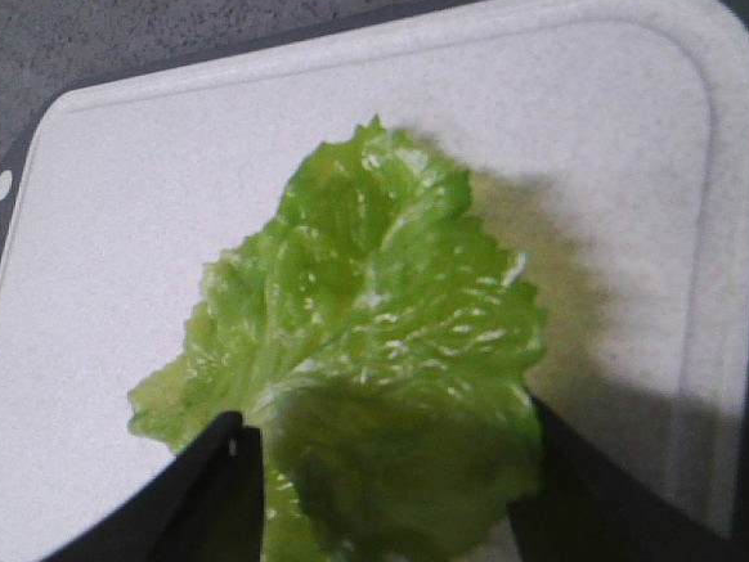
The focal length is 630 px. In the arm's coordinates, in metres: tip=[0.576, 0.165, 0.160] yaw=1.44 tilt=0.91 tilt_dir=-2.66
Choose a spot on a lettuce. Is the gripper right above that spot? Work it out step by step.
Lettuce: pixel (367, 329)
Going straight down, the gripper lands at: (384, 453)
Offset right in the image ≈ -0.004 m
Offset up in the image ≈ 0.024 m
Image right, in the arm's axes = (cos(yaw), sin(yaw)) = (cos(1.44), sin(1.44)) = (0.130, 0.991)
Image up, in the arm's axes = (-sin(yaw), cos(yaw)) = (-0.991, 0.130)
Move = offset right × image right + offset up × image up = -0.004 × (0.130, 0.991) + 0.024 × (-0.991, 0.130) = (-0.024, -0.001) m
New position = tip + move = (0.576, 0.165) + (-0.024, -0.001) = (0.552, 0.164) m
Distance to move = √((-0.024)² + (-0.001)²) = 0.024 m
Lined up (within 0.02 m)? 0.024 ≥ 0.02, so no
